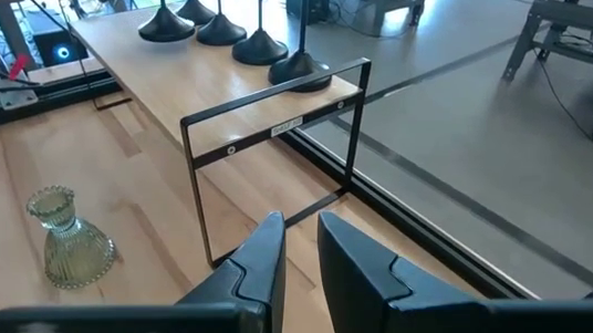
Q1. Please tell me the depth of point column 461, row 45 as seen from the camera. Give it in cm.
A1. 313.2

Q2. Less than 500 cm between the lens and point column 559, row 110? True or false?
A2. True

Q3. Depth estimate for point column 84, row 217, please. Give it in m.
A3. 0.411

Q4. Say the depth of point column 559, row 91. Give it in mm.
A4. 2538

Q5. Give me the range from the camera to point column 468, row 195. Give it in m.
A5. 1.716

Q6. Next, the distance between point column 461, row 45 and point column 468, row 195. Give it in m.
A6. 1.923

